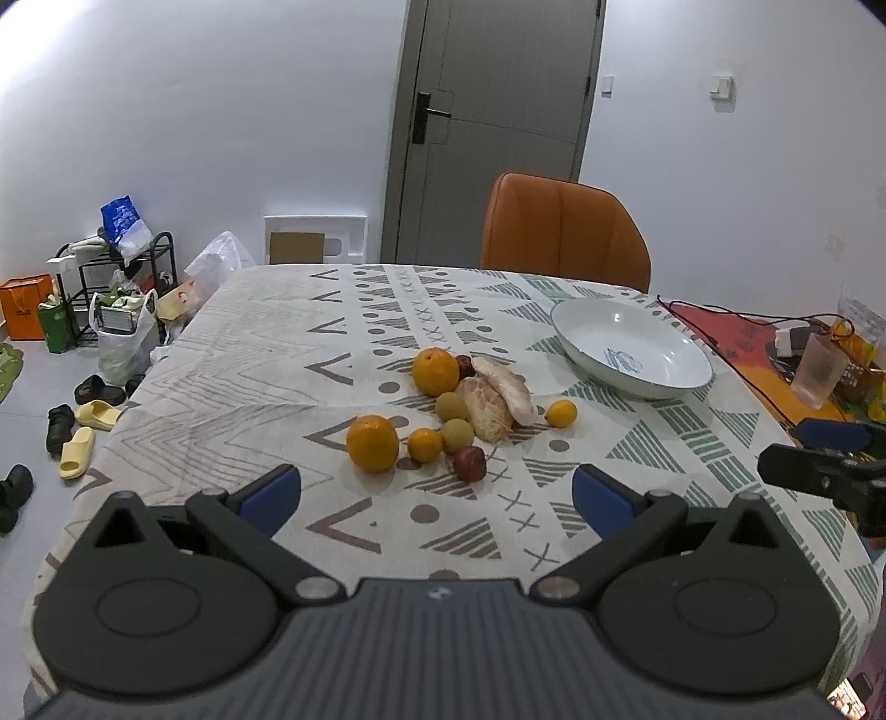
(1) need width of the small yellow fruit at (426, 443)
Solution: 2.5 centimetres
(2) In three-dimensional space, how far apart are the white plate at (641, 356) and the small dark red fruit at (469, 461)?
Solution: 31.6 centimetres
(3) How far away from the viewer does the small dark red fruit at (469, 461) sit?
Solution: 27.6 centimetres
